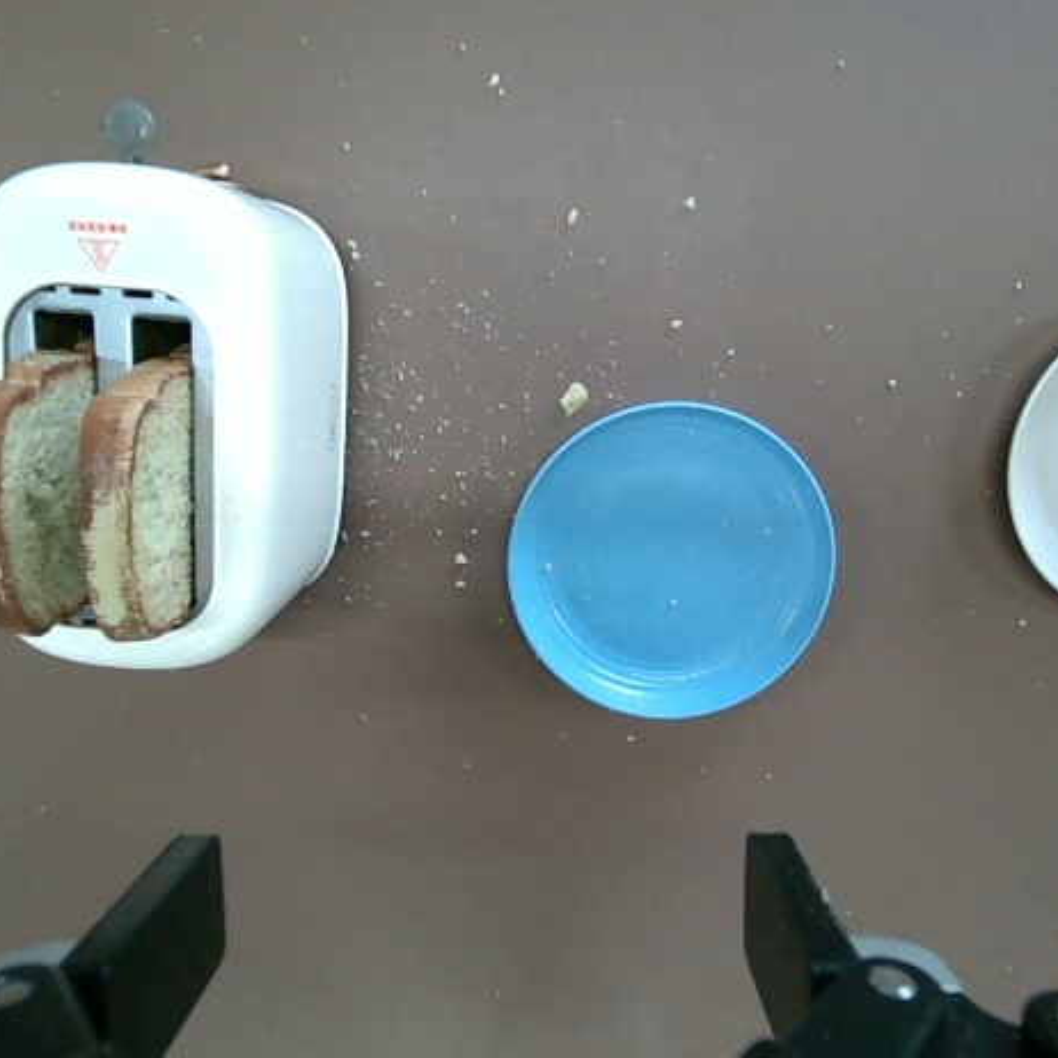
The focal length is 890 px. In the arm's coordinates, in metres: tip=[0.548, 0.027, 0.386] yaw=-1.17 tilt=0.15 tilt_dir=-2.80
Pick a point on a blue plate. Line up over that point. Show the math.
Blue plate: pixel (672, 562)
Where the gripper would land: (532, 468)
Gap right in the image ≈ 0.087 m
Gap up in the image ≈ -0.060 m
Image right, in the arm's axes = (cos(yaw), sin(yaw)) = (cos(-1.17), sin(-1.17)) = (0.390, -0.921)
Image up, in the arm's axes = (-sin(yaw), cos(yaw)) = (0.921, 0.390)
Move = gap right × image right + gap up × image up = 0.087 × (0.390, -0.921) + (-0.060) × (0.921, 0.390) = (-0.021, -0.104) m
Target = tip + move = (0.548, 0.027) + (-0.021, -0.104) = (0.527, -0.077) m
Length of the move = √((-0.021)² + (-0.104)²) = 0.106 m
Already lined up (within 0.02 m)? 0.106 ≥ 0.02, so no
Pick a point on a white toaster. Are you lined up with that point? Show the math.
White toaster: pixel (271, 346)
Where the gripper would land: (532, 468)
Gap right in the image ≈ -0.110 m
Gap up in the image ≈ 0.082 m
Image right, in the arm's axes = (cos(yaw), sin(yaw)) = (cos(-1.17), sin(-1.17)) = (0.390, -0.921)
Image up, in the arm's axes = (-sin(yaw), cos(yaw)) = (0.921, 0.390)
Move = gap right × image right + gap up × image up = -0.110 × (0.390, -0.921) + 0.082 × (0.921, 0.390) = (0.033, 0.133) m
Target = tip + move = (0.548, 0.027) + (0.033, 0.133) = (0.581, 0.160) m
Length of the move = √(0.033² + 0.133²) = 0.137 m
Lined up (within 0.02 m)? 0.137 ≥ 0.02, so no
